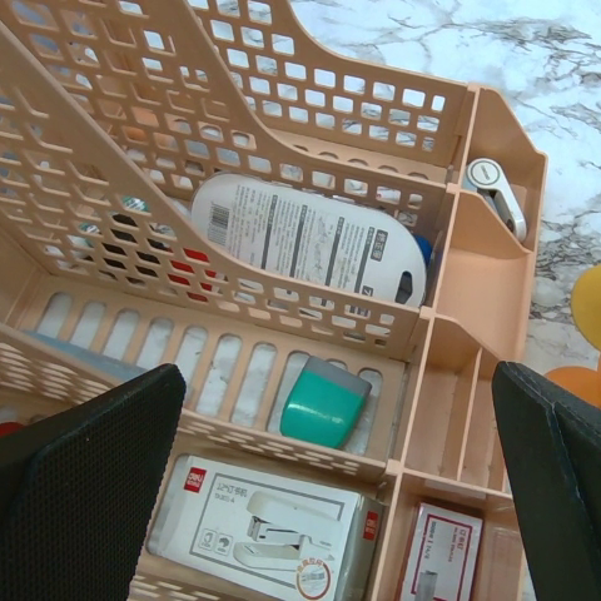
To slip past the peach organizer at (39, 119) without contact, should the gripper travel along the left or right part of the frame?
right
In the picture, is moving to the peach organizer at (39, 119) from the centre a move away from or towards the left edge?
towards
